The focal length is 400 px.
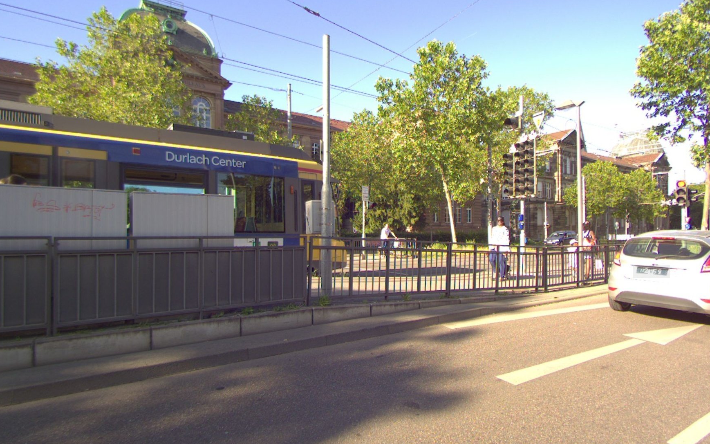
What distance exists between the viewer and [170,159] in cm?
794

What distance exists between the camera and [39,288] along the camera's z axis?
149 inches

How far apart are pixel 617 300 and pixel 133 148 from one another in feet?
30.4

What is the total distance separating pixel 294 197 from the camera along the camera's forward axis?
9.61 metres

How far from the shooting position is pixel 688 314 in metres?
6.94

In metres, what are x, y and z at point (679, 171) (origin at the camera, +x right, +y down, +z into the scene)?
(11.53, -1.71, 14.64)

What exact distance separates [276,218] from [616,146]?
21796 mm

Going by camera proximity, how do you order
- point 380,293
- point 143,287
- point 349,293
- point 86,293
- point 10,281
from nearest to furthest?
point 10,281
point 86,293
point 143,287
point 380,293
point 349,293

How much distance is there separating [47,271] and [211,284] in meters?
1.61

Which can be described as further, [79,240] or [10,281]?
[79,240]

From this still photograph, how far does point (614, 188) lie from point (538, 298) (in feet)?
222

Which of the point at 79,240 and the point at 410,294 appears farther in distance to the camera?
the point at 410,294

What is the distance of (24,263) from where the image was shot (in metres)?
3.73

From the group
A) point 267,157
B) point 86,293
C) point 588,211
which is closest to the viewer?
point 86,293

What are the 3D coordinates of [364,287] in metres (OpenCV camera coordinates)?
(0.18, 1.17, 7.42)

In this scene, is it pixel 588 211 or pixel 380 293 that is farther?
pixel 588 211

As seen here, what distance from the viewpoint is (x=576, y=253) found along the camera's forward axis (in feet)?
33.6

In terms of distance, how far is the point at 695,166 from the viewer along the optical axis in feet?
60.7

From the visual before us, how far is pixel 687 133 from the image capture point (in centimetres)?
1892

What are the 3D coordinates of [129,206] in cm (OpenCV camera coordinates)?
(-248, -16, 436)

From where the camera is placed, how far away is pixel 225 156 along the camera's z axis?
8591 millimetres

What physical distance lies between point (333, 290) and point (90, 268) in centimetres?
371

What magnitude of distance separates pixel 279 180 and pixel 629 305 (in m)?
7.48
